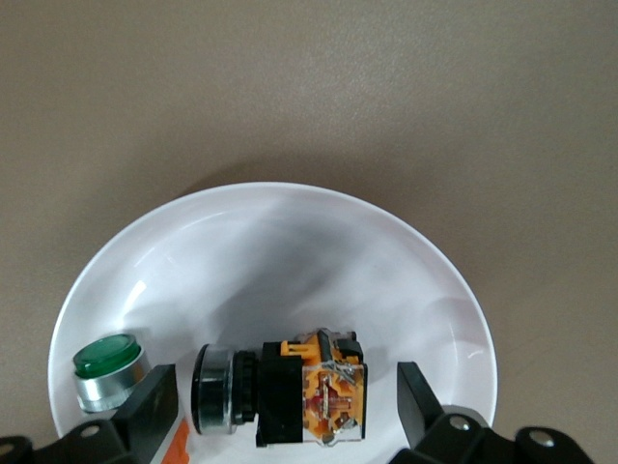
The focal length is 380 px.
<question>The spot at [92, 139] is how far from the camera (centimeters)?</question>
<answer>approximately 15.4 centimeters</answer>
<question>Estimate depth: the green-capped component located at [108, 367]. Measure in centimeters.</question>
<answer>approximately 14.5 centimeters</answer>
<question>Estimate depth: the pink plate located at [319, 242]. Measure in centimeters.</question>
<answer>approximately 16.1 centimeters</answer>
